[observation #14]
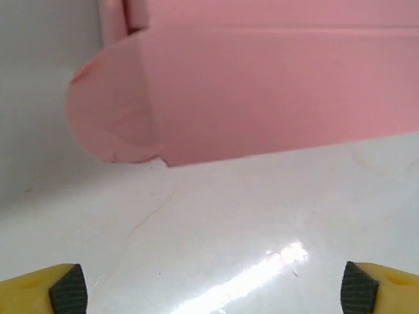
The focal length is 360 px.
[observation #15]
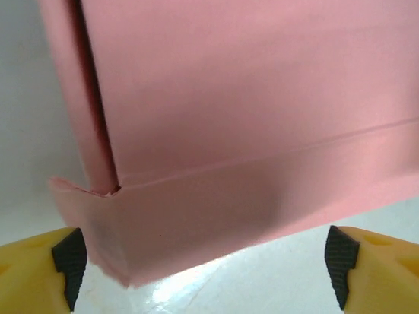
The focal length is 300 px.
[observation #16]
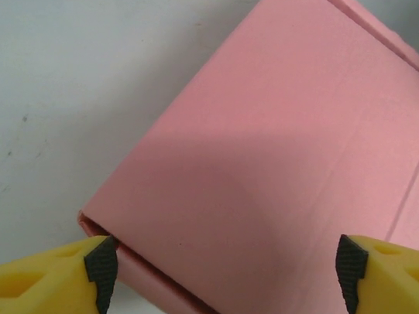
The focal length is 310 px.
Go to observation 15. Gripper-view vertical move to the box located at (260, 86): Up
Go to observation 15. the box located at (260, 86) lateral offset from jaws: Right 1.6 centimetres
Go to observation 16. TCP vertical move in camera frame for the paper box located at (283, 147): Up
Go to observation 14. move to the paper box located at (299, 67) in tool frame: Right 2.7 centimetres, up 4.6 centimetres and forward 4.4 centimetres
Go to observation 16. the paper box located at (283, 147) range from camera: 12.3 centimetres
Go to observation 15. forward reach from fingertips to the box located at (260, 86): 1.7 centimetres
